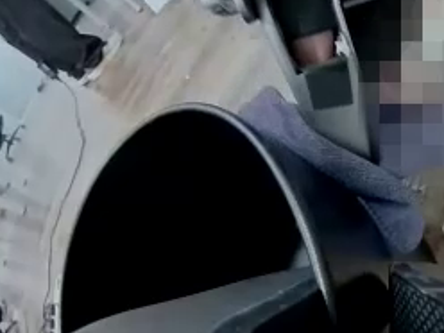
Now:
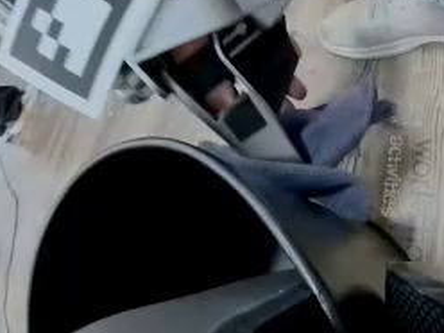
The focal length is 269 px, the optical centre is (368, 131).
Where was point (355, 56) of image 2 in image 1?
[442, 58]
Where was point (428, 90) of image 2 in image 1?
out of view
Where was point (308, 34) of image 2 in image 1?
hidden
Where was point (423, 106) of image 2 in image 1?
out of view
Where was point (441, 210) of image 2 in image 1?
out of view
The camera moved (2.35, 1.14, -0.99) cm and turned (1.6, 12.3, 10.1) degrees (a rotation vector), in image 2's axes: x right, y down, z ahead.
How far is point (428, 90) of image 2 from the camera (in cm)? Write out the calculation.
Match in image 1: out of view, so can't triangulate
Depth by eye ≈ 35.9 cm
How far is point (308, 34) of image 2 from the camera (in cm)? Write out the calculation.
Match in image 1: hidden, so can't triangulate
Depth by eye ≈ 45.7 cm
